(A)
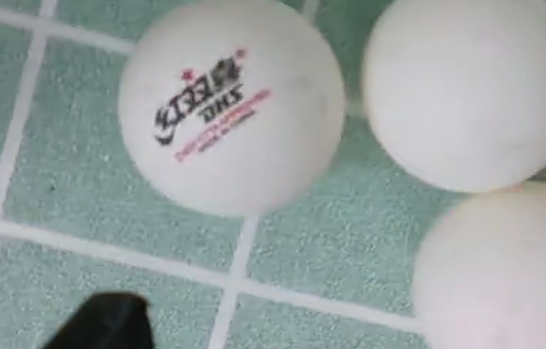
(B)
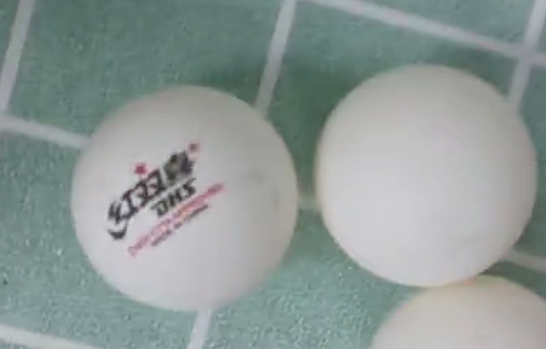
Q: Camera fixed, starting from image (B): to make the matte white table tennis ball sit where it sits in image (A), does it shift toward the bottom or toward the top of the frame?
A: Toward the top.
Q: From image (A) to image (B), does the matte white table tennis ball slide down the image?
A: Yes.
